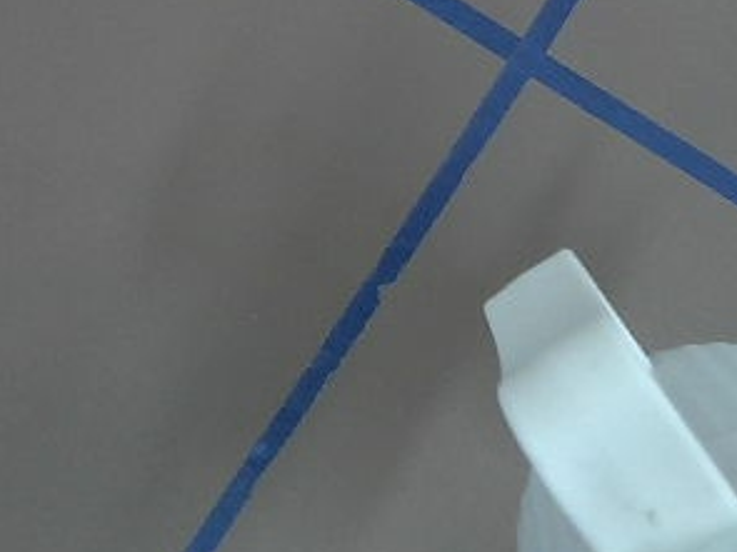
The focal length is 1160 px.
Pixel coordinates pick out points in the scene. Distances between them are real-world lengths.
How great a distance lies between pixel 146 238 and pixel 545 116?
0.509ft

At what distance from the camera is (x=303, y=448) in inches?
18.43

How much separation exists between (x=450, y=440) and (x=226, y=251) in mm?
115

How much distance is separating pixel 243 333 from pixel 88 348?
0.059 metres

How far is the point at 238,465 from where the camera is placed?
0.472 metres

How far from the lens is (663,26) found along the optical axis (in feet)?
1.323

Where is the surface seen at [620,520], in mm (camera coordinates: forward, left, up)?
(152, -33, -32)

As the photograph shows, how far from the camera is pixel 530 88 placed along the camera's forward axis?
41.4 centimetres

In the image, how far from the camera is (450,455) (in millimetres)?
465

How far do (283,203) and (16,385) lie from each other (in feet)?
0.417

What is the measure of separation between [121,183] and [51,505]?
136 millimetres

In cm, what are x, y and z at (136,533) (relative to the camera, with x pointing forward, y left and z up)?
(48.5, 9.1, -10.1)

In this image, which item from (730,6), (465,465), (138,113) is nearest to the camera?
(730,6)

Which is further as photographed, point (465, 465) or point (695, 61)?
point (465, 465)

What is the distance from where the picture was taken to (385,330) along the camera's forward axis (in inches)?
17.69

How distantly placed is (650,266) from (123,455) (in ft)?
0.713

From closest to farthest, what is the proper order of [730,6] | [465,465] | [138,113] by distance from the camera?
[730,6]
[138,113]
[465,465]

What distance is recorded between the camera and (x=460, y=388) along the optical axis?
0.455m

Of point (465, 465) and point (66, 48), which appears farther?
point (465, 465)

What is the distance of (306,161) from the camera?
0.429 m

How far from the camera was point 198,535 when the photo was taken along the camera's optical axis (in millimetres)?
483

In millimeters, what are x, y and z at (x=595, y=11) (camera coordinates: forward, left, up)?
(403, -81, 94)

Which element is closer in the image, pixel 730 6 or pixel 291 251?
pixel 730 6
